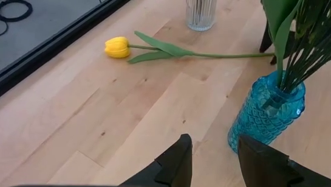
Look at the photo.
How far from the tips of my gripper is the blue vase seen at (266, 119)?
approximately 106 millimeters
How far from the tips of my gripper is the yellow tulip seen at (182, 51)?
approximately 281 millimeters
